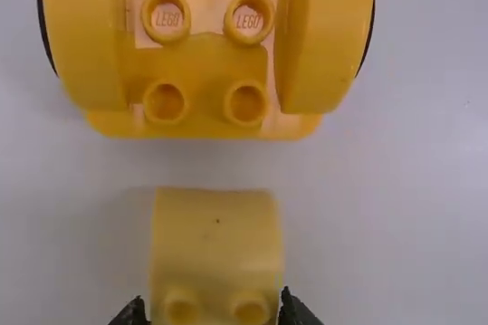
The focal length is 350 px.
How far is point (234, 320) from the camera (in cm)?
8.2
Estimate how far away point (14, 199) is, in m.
0.098
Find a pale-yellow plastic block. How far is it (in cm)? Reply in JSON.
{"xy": [218, 253], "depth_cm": 8.1}
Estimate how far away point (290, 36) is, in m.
0.065
